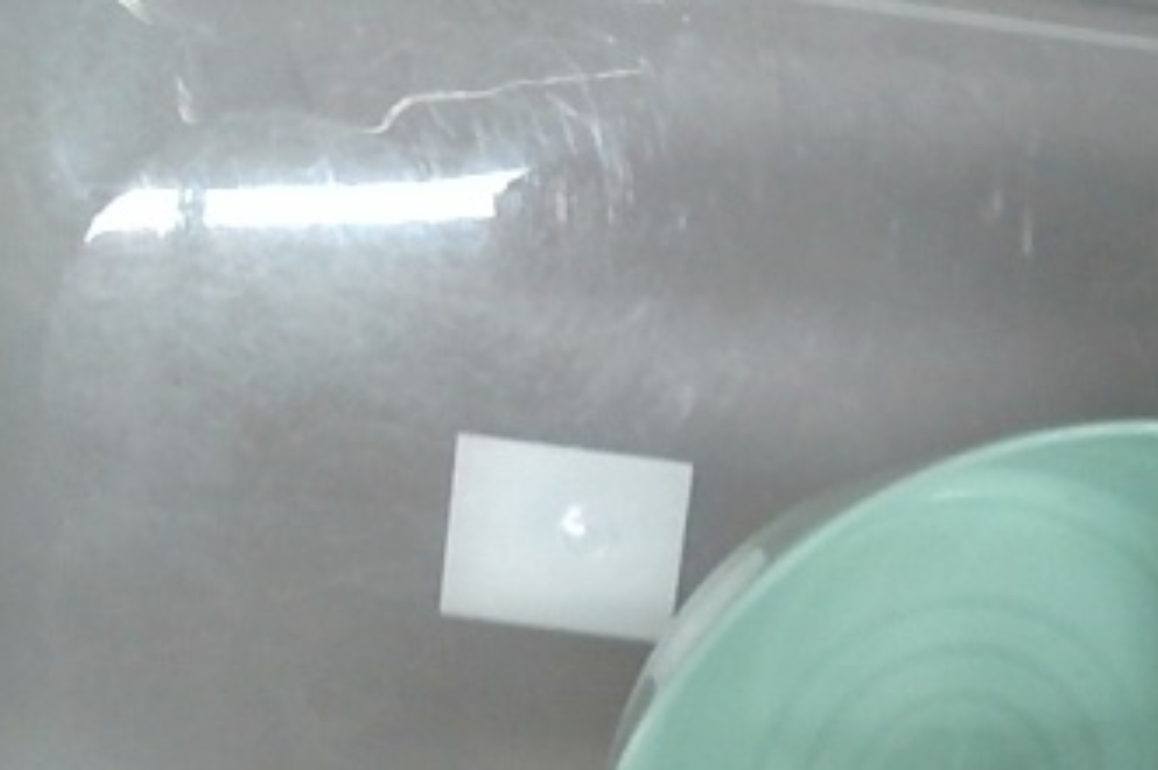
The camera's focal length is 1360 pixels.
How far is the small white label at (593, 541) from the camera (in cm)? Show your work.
Physical size ≈ 4.4 cm
Endpoints: (450, 523), (678, 553)
Size in pixels = √((678 − 450)² + (553 − 523)²) = 230 px
Distance = focal length × physical size ÷ size in pixels = 1360 × 4.4 ÷ 230 = 26.0 cm
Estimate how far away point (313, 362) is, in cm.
25.4
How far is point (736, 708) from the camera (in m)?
0.19
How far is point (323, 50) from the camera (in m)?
0.24
